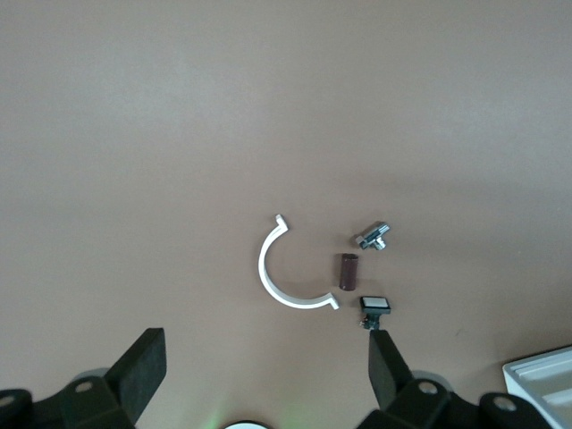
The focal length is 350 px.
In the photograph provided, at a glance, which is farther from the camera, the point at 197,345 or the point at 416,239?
the point at 197,345

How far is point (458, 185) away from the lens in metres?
0.59

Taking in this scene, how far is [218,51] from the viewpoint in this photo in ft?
1.80

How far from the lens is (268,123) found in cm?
57.4

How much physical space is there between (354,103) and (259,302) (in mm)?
391

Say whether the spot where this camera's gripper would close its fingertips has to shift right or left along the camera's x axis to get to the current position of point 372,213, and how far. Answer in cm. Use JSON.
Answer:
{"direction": "right", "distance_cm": 15.6}

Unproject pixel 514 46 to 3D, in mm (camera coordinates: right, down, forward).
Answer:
(354, -271, 539)

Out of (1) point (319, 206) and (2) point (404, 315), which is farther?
(2) point (404, 315)

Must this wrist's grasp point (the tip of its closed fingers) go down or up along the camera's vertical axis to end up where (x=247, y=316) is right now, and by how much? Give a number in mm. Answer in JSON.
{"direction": "down", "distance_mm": 125}

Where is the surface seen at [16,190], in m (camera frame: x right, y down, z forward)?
(-0.482, -0.049, 0.607)

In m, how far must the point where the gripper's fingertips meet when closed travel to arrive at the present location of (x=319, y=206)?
0.45

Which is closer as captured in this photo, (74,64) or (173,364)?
(74,64)

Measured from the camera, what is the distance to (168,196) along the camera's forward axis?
23.84 inches

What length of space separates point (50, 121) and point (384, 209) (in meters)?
0.59

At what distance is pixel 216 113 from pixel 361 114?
23.9cm

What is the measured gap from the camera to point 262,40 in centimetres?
54.4

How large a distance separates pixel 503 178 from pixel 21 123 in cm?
82.5

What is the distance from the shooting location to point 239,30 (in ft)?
1.78

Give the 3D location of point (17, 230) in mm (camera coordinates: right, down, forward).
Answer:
(-494, 21, 624)

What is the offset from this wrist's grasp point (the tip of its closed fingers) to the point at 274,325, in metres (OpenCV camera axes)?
(-0.016, 0.143, 0.497)

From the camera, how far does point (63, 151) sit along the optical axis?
23.23 inches

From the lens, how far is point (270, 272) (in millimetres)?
636

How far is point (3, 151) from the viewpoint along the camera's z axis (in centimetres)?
59.1

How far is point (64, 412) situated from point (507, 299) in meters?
0.73

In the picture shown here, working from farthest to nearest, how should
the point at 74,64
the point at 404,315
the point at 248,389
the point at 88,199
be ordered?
the point at 248,389 → the point at 404,315 → the point at 88,199 → the point at 74,64

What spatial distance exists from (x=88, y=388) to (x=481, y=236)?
649mm

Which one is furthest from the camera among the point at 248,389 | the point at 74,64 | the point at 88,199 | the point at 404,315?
the point at 248,389
